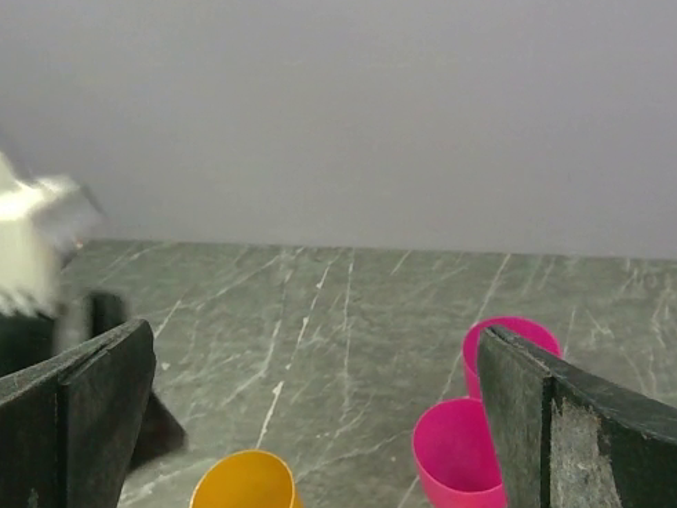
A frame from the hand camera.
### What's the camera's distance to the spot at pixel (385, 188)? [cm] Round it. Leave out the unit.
80

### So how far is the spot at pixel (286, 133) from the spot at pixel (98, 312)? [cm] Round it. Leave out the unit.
54

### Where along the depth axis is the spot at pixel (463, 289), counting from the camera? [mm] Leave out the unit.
775

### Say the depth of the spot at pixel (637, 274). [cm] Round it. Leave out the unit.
74

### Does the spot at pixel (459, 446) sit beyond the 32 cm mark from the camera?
yes

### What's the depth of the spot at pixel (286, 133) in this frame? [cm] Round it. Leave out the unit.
78

